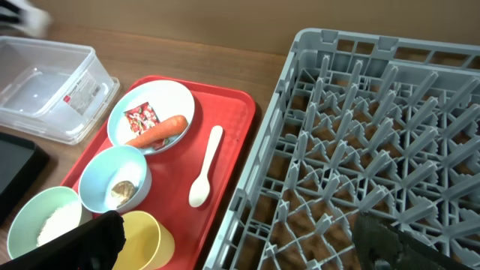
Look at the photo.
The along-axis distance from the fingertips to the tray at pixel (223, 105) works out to 41 cm.
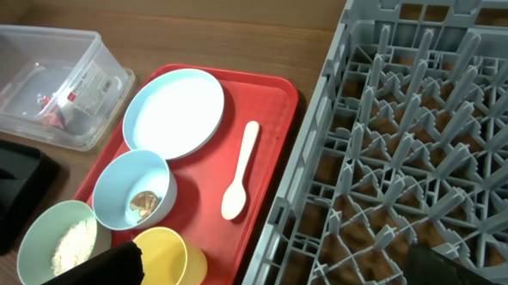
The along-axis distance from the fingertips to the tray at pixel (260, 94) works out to 40 cm.
